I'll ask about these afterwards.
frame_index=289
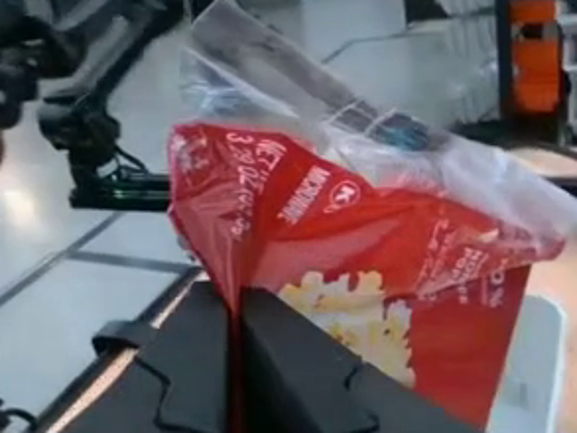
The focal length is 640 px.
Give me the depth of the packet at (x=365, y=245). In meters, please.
approx. 0.121 m
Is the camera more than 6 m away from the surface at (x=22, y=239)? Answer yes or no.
no
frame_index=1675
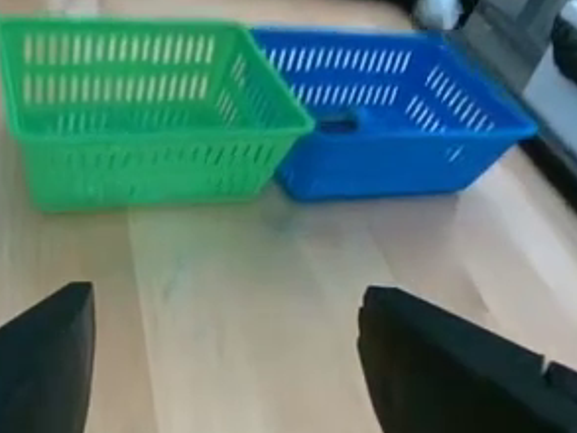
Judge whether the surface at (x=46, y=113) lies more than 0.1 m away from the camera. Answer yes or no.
yes
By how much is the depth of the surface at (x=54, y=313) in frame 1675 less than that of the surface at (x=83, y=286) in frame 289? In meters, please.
2.165 m
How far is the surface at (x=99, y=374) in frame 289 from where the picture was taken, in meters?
approx. 0.501 m
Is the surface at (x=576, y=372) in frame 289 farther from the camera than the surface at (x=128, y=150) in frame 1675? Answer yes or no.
yes
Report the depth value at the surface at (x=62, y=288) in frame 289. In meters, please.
approx. 2.258 m
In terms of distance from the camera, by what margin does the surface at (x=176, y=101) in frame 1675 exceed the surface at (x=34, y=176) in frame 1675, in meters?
approx. 0.115 m
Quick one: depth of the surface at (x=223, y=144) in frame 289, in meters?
approx. 0.109 m
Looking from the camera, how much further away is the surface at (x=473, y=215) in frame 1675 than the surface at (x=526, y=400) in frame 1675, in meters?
approx. 0.351 m
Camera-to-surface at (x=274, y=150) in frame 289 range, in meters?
approx. 0.112 m
